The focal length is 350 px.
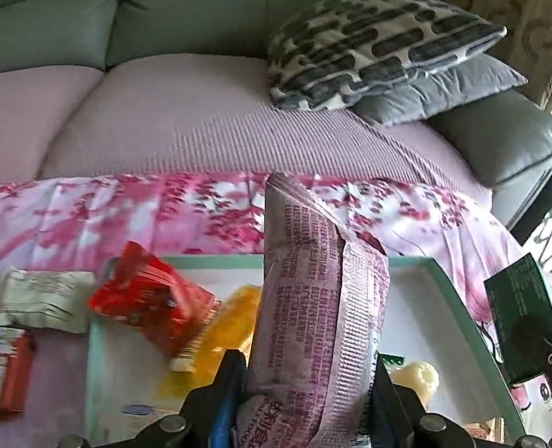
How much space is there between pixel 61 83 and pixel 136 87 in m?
0.236

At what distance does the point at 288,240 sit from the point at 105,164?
0.367 metres

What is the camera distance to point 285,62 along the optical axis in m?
0.560

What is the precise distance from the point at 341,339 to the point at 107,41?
0.976 meters

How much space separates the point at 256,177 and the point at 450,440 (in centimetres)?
36.5

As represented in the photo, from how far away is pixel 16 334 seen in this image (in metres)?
0.181

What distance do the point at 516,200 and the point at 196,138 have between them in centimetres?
68.9

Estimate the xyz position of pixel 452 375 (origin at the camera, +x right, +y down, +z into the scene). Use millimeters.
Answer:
(147, 123, 241)

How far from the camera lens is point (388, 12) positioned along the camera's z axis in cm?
49.6

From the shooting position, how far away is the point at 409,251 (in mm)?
356

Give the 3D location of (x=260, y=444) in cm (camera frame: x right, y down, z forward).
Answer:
(-0.5, 6.0, 8.1)

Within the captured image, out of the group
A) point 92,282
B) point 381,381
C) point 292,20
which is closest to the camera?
point 381,381

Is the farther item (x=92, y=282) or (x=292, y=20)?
(x=292, y=20)

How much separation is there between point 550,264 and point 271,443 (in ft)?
5.532

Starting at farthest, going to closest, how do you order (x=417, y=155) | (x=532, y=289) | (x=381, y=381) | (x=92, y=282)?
(x=417, y=155), (x=92, y=282), (x=532, y=289), (x=381, y=381)

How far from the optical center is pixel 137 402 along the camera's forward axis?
18.7 cm

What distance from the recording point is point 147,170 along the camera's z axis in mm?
392

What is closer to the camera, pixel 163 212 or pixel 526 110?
pixel 163 212

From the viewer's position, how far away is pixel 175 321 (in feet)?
0.673

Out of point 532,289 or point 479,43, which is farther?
point 479,43

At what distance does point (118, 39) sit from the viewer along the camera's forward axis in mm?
757

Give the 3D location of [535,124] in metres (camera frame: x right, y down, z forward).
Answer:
(0.534, -0.232, 0.555)

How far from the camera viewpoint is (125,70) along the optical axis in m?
0.685
